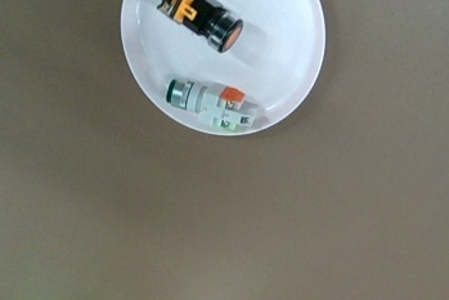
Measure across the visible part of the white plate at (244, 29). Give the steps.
Real size ≈ 18.1 cm
Endpoints: (121, 29), (324, 29)
Size in pixels = 324 - 121 = 203 px
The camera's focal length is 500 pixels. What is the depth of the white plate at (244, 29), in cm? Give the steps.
Depth = focal length · real size / size in pixels = 500 · 18.1 / 203 = 44.6 cm
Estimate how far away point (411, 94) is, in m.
0.464
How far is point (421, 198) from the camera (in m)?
0.505
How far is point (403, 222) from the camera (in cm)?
51.7
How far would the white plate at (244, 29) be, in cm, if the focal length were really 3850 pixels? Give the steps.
Depth = focal length · real size / size in pixels = 3850 · 18.1 / 203 = 343.3 cm
